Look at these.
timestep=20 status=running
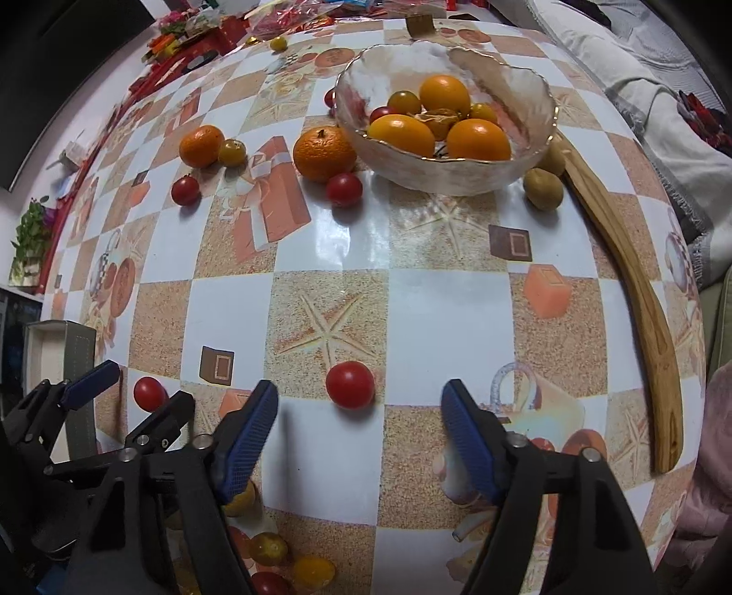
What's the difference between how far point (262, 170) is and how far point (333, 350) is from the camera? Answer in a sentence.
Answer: That's about 35 mm.
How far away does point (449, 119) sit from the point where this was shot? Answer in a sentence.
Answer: Point (449, 119) sits about 125 mm away.
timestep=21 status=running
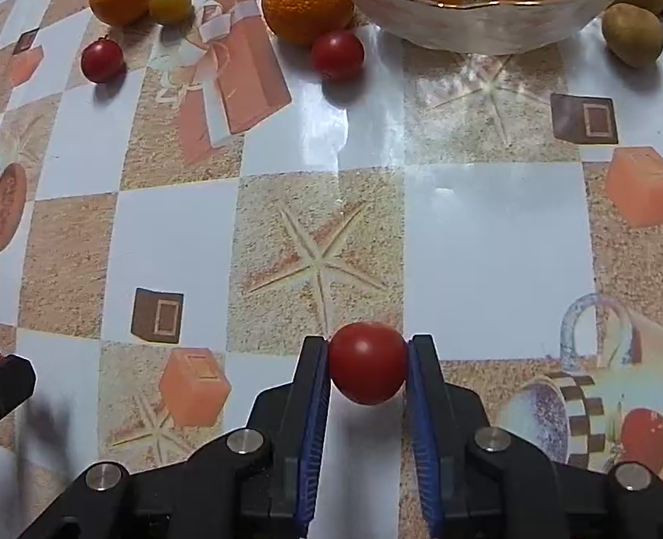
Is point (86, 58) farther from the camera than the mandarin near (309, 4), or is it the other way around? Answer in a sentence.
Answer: Point (86, 58) is further.
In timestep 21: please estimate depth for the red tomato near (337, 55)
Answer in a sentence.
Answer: The depth is 158 mm.
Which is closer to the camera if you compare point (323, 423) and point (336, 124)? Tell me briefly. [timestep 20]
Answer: Point (323, 423), by the look of it.
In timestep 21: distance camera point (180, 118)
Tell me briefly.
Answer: Roughly 191 mm from the viewpoint.
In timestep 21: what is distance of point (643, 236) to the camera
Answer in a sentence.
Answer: Point (643, 236) sits about 130 mm away.
